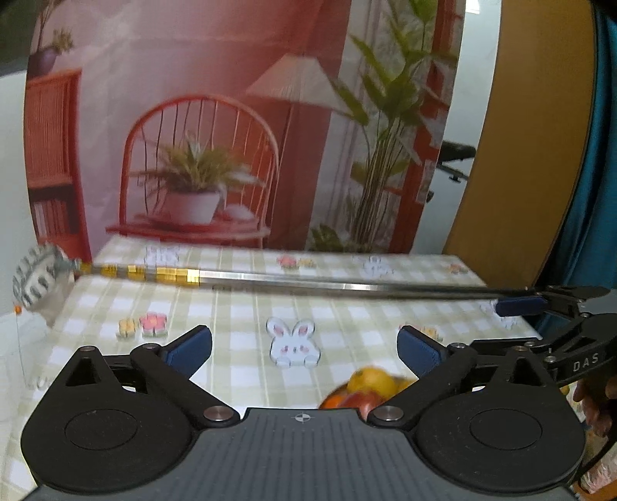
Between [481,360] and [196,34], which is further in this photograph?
[196,34]

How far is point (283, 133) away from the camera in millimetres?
663

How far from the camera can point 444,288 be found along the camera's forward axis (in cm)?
53.6

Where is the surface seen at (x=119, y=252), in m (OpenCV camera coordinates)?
(-0.378, -0.011, 0.500)

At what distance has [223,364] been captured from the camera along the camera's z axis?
1.076ft

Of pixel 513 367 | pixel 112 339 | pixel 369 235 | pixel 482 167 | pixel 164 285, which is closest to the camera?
pixel 513 367

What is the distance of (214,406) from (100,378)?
3.8 cm

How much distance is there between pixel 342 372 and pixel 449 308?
0.296 meters

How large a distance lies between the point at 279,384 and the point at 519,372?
29.1cm

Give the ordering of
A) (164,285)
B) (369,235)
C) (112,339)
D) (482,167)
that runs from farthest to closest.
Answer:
(369,235)
(482,167)
(164,285)
(112,339)

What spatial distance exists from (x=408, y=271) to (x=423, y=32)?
0.692m

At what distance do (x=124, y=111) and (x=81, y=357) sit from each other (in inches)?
27.07

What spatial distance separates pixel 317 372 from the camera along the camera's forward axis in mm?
345

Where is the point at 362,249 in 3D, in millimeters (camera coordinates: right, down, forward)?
(189, -27, 899)

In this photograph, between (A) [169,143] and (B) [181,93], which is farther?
(A) [169,143]

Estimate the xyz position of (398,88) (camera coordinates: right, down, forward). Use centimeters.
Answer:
(26.4, -47.1, 65.9)

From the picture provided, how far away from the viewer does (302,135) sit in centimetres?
67.6

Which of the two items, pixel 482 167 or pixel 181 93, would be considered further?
pixel 482 167

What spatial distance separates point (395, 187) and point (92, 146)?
2.822ft

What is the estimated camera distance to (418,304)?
0.515m

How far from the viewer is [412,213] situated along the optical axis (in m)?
0.875

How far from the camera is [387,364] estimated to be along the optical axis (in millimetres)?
374

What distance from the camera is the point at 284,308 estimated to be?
1.466 ft
